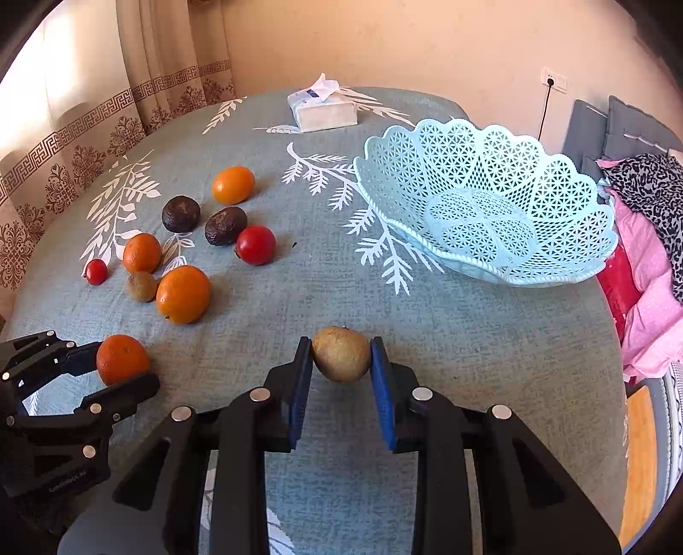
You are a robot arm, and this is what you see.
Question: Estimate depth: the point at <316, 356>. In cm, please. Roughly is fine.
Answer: 11 cm.

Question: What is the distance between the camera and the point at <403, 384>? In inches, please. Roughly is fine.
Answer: 3 in.

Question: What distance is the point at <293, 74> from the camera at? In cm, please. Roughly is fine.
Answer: 88 cm.

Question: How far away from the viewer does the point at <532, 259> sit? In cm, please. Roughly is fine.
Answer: 17 cm.

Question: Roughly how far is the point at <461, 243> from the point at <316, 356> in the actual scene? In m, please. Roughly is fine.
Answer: 0.14 m.

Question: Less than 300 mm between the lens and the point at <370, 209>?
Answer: Yep.

